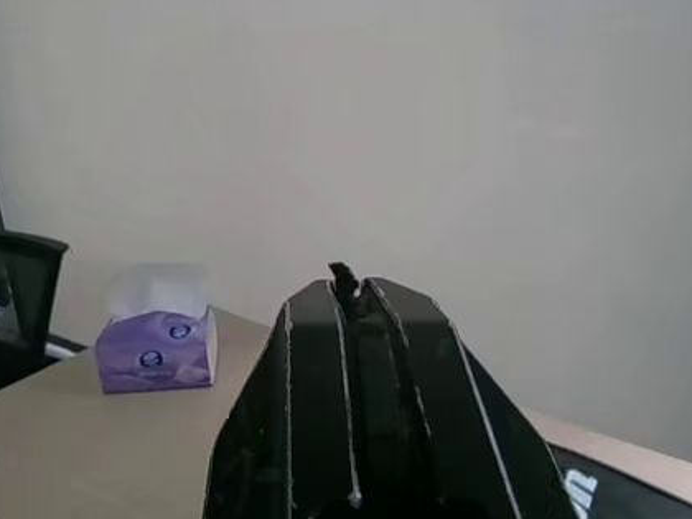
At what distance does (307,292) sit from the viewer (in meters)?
0.09

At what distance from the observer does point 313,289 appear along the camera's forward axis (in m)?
0.09

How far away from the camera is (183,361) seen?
65.9cm

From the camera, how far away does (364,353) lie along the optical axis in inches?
2.98

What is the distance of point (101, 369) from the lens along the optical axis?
66.0cm

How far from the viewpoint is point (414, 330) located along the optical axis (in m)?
0.08

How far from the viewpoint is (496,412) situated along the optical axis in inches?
2.72

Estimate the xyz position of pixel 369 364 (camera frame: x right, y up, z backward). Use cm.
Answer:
(0.3, -1.2, -7.4)

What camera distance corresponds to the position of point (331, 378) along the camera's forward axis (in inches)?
2.76

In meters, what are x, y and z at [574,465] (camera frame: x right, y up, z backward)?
(0.172, -0.156, -0.515)

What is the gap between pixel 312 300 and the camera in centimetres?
8.6
